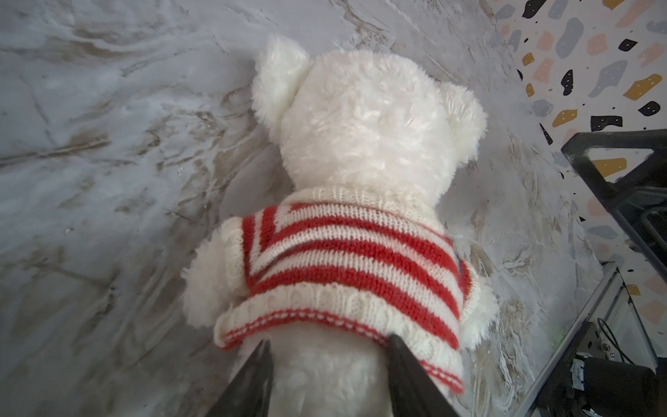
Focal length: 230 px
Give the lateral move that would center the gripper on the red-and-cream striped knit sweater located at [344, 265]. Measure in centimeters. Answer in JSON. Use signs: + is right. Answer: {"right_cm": 0.7}
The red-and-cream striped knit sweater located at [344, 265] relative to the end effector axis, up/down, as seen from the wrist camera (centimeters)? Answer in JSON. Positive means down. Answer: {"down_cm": -3.1}
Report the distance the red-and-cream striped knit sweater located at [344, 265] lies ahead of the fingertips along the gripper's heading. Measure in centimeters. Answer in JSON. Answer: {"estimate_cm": 1.3}
